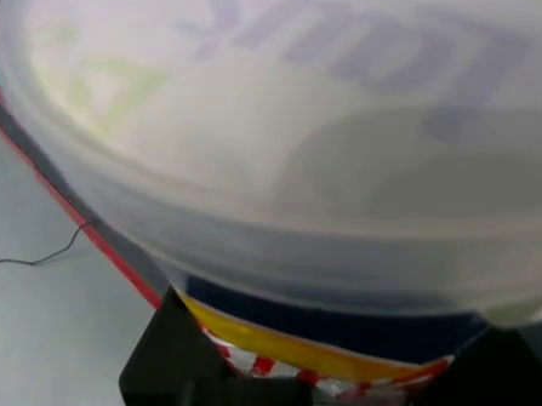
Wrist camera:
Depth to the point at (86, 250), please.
around 1.35 m
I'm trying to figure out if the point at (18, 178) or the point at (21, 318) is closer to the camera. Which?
the point at (21, 318)
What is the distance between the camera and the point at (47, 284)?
around 1.30 m
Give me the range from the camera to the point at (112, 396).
around 1.08 m
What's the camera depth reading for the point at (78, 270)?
around 1.31 m
